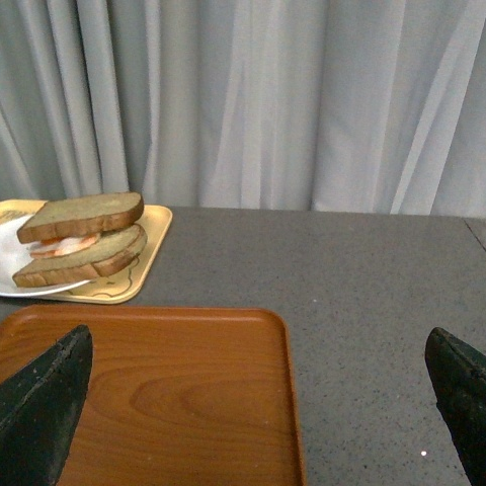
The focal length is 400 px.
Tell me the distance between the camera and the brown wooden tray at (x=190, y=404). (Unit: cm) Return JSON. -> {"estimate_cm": 35.9}
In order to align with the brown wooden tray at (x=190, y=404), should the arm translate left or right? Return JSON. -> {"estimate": "left"}
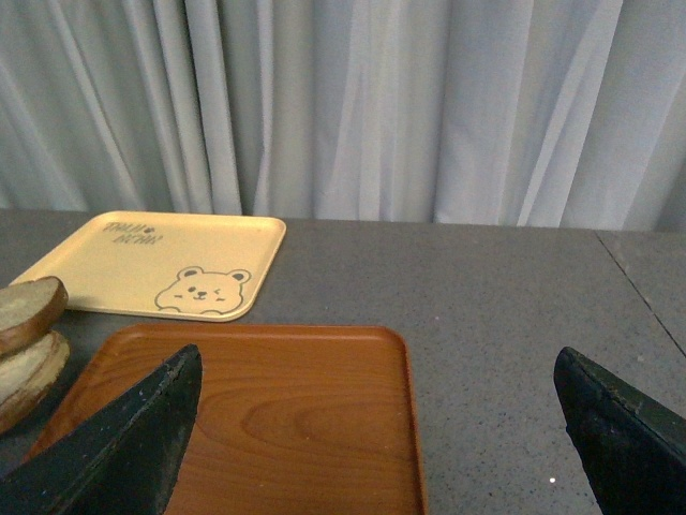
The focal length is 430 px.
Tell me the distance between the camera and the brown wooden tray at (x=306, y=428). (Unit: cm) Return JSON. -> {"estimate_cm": 35.9}
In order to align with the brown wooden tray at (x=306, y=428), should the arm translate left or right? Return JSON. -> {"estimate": "left"}
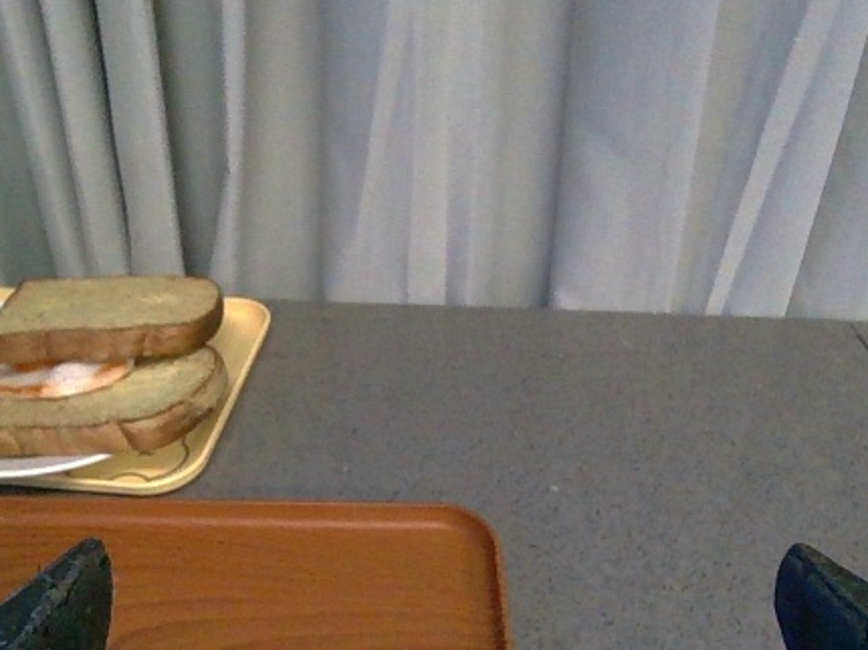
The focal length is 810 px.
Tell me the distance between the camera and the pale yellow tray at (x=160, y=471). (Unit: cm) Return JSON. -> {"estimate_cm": 48.8}
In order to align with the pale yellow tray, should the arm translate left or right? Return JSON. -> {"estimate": "left"}
